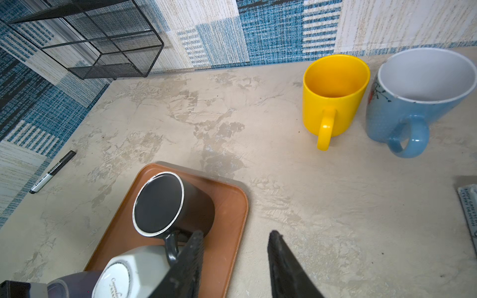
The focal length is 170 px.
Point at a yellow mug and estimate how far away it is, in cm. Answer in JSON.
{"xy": [337, 76], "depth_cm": 26.9}
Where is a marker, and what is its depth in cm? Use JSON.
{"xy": [70, 154], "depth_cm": 51.4}
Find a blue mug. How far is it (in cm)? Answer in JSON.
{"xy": [426, 79], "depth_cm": 21.8}
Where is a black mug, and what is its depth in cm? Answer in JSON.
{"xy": [173, 208], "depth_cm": 21.1}
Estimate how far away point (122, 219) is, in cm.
34.6
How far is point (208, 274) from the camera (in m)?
0.25
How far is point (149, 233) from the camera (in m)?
0.20
